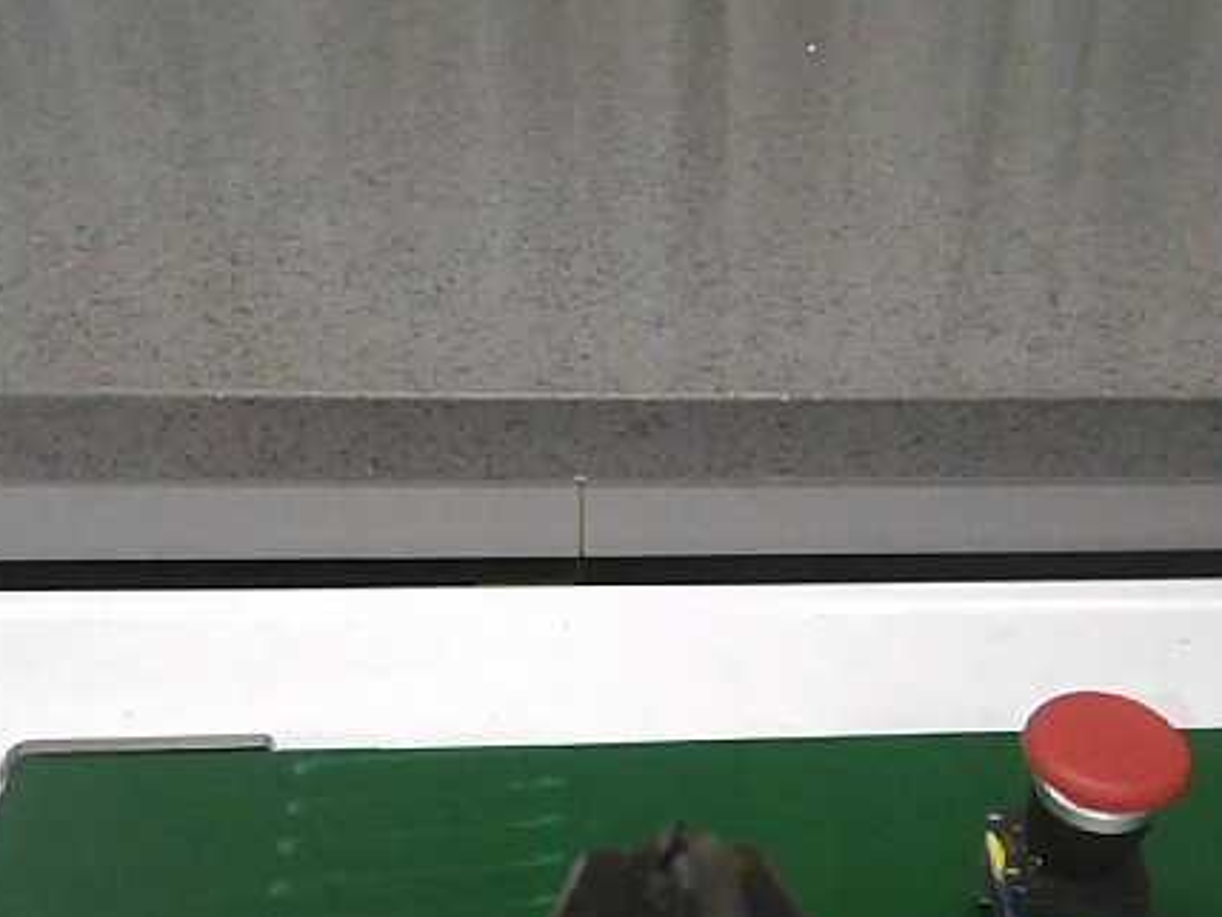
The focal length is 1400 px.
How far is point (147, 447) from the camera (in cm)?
54.4
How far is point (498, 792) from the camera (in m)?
0.416
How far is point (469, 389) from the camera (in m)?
0.538
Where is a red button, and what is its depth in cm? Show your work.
Pixel: (1106, 752)
Endpoints: (1026, 752), (1189, 752)
Size in pixels = 1189 − 1026 = 163 px
Physical size ≈ 3.8 cm
Distance = focal length × physical size ÷ size in pixels = 1400 × 3.8 ÷ 163 = 32.6 cm
